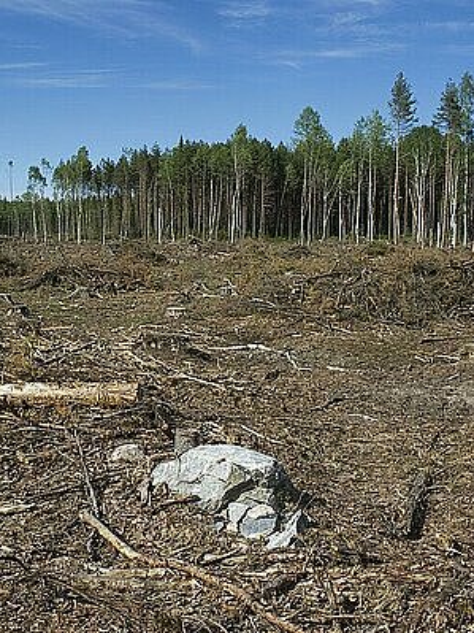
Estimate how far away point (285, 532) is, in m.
4.99
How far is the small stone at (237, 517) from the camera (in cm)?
517.2
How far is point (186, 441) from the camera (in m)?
6.74
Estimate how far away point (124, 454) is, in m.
6.49
